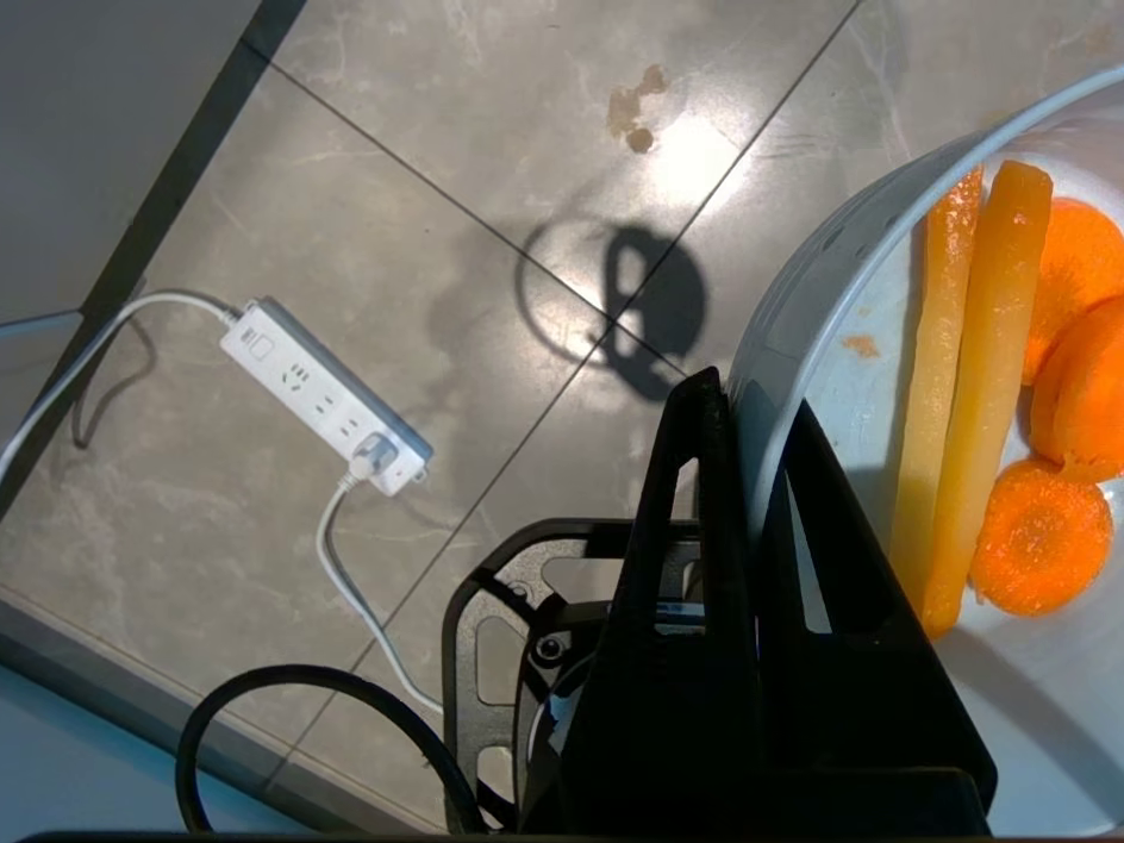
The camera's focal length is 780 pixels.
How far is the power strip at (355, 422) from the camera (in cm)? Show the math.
Physical span ≈ 21.5 cm
Opposite edges: (240, 316), (418, 480)
Apparent span = sqrt((418 - 240)^2 + (480 - 316)^2) = 242 px
Depth = focal length * physical span / apparent span = 780 * 21.5 / 242 = 69.3 cm
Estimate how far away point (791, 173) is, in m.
0.709
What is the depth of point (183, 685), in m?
0.834
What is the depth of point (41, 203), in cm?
49.3
